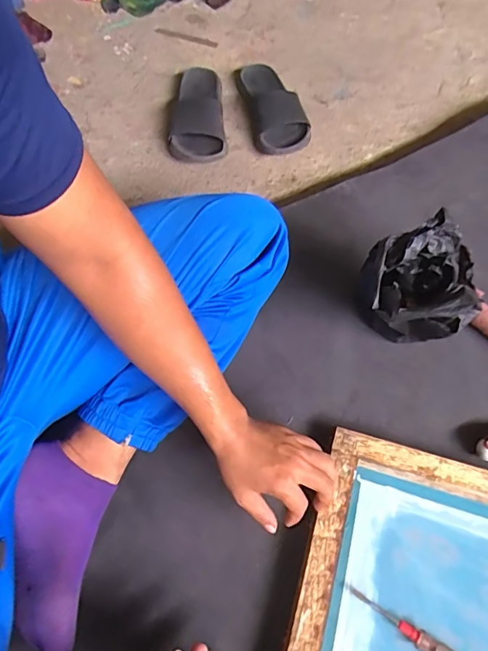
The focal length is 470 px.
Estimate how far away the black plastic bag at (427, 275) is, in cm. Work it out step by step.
Edges: (360, 315), (470, 257)
Real size parallel to the image plane: about 17.2 cm
Apparent size = sqrt((470 - 360)^2 + (315 - 257)^2) = 124 px
Distance = focal length * real size / apparent size = 470 * 17.2 / 124 = 65.2 cm
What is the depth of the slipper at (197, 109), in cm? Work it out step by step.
Edges: (190, 68), (199, 162)
Real size parallel to the image plane: about 19.1 cm
Apparent size = sqrt((199 - 190)^2 + (162 - 68)^2) = 94 px
Distance = focal length * real size / apparent size = 470 * 19.1 / 94 = 95.5 cm
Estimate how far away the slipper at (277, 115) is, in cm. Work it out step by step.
Edges: (260, 64), (286, 154)
Real size parallel to the image plane: about 19.5 cm
Apparent size = sqrt((286 - 260)^2 + (154 - 64)^2) = 94 px
Distance = focal length * real size / apparent size = 470 * 19.5 / 94 = 97.5 cm
